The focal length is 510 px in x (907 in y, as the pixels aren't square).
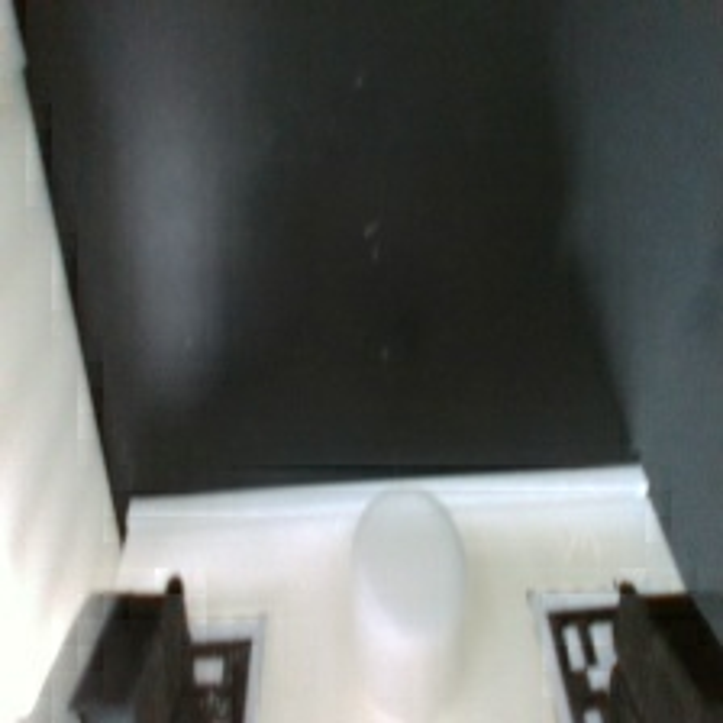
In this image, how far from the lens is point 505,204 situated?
94 millimetres

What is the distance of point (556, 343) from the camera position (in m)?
0.104

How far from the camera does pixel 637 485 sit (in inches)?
4.45

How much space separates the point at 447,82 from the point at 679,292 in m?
0.054

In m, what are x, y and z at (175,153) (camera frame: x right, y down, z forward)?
(-0.033, -0.020, 0.088)

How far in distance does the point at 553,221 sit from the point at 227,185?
0.060 meters

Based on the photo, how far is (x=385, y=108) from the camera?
3.44 inches

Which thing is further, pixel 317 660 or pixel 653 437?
pixel 653 437

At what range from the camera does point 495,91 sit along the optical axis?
88 mm

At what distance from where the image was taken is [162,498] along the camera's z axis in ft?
0.333

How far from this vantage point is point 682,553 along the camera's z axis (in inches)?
4.93

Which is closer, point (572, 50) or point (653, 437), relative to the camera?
point (572, 50)

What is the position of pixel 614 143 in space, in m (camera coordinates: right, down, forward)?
(0.044, -0.021, 0.091)

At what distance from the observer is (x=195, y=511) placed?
0.100 metres

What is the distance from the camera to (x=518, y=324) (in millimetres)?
102

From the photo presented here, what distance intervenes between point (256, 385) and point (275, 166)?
27 millimetres

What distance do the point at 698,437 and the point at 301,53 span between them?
98 mm

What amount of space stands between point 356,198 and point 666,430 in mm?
75

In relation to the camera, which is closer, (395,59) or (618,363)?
(395,59)

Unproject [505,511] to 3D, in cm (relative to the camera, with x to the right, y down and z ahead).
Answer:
(2.9, 1.8, 10.7)

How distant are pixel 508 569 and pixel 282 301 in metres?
0.052
